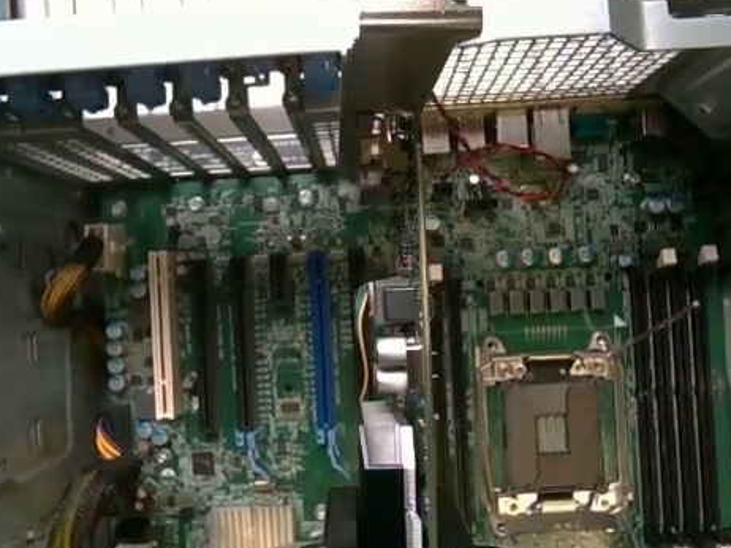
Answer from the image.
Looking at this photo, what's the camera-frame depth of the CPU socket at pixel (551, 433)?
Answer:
around 31.9 cm
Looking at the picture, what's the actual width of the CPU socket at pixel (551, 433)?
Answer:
around 7.3 cm
